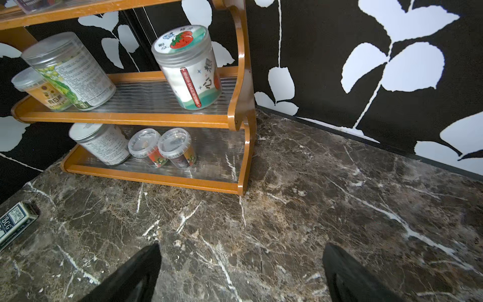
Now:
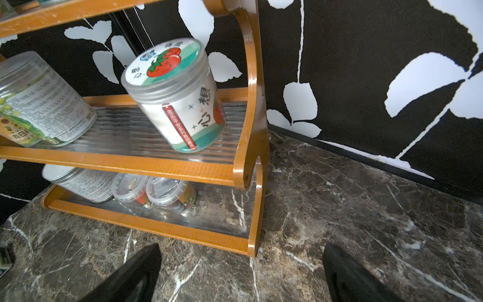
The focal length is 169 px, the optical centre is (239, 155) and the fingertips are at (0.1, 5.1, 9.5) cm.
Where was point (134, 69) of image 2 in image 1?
[160, 44]
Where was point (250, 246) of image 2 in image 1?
[240, 186]
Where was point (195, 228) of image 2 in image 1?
[197, 179]
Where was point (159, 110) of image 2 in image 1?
[177, 72]
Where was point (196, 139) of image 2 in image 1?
[201, 97]
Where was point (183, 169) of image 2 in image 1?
[192, 119]
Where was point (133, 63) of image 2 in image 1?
[159, 41]
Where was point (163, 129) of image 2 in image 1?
[178, 88]
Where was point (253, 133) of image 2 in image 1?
[242, 99]
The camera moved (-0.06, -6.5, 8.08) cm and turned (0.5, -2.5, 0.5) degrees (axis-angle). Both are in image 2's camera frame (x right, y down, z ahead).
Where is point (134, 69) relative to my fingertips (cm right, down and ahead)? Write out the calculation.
Match in image 1: (160, 44)
Lens distortion: small
Corrected for the turn = (160, 44) rotated by (-0.5, 2.5, -0.5) degrees = (168, 49)
Parallax in x = 168 - 134 = 34 px
Pixels from centre = 168 - 239 = -71 px
Depth = (focal length * move right - pixels from centre * move ahead) / parallax = (169 * (-0.06) - (-71) * 8.08) / 34 = (-10.14 - (-573.68)) / 34 = 563.54 / 34 = 16.6 cm
Right of the camera: about -10.3 cm
Down from the camera: about -7.9 cm
From the fingertips = (right, down, depth) - fingertips = (-10.3, -7.9, 16.6) - (0.1, 5.1, 9.5) = (-10.4, -13.0, 7.1) cm
Between the fingers? no
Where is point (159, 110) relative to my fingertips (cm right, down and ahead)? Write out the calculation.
Match in image 1: (177, 72)
Lens distortion: small, but non-square pixels can throw off triangulation
Depth by eye: about 16.2 cm
Right of the camera: about -7.7 cm
Down from the camera: about -4.0 cm
From the fingertips = (right, down, depth) - fingertips = (-7.7, -4.0, 16.2) - (0.1, 5.1, 9.5) = (-7.8, -9.1, 6.7) cm
Between the fingers? no
